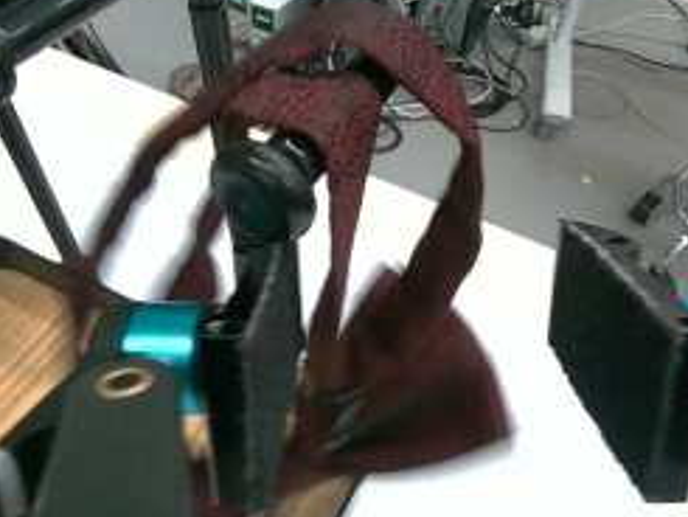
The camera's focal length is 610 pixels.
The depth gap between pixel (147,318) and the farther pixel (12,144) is 12 centimetres.
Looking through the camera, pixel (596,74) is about 169 centimetres away.
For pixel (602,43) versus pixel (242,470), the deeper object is pixel (602,43).
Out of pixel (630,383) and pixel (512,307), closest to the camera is pixel (630,383).
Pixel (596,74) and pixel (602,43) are 20 centimetres apart.
